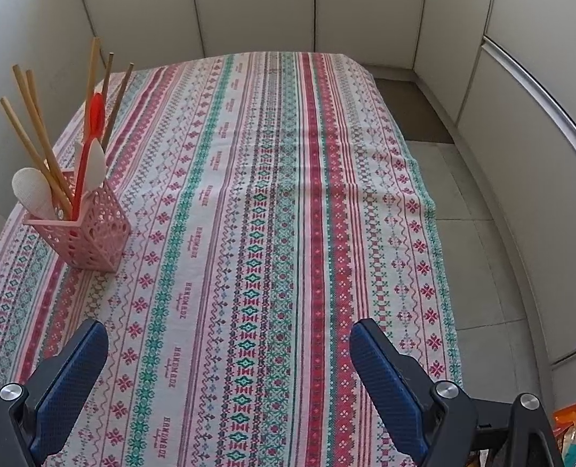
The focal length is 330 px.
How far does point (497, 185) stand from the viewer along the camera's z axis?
726mm

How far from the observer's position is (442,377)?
0.281 meters

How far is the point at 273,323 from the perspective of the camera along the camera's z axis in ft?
1.018

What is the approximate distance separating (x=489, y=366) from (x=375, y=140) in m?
0.546

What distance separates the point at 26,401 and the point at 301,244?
1.052ft

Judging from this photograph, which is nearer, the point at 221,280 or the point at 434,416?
the point at 434,416

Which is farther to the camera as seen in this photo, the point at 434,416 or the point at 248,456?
the point at 248,456

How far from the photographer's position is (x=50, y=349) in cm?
26.9

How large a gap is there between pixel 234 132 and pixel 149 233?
0.212 m

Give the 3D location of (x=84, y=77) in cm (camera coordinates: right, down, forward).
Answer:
(-67.1, -54.6, 86.7)

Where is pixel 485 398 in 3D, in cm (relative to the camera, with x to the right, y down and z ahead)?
(44.2, 34.3, 54.5)

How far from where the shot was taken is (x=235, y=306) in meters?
0.319

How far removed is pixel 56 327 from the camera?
0.286 m

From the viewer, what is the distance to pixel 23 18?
50.1cm

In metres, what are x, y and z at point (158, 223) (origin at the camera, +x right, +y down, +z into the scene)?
(-0.154, -0.012, 0.372)

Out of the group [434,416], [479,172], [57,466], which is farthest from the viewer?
[479,172]

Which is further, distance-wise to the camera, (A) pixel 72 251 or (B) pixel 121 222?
(B) pixel 121 222

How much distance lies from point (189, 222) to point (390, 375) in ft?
1.078

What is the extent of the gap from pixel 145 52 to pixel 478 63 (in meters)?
1.105

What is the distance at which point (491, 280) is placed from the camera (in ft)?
2.303

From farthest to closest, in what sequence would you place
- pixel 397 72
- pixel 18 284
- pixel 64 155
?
pixel 397 72 → pixel 64 155 → pixel 18 284

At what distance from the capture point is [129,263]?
33.9 centimetres

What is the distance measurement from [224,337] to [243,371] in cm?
3.9
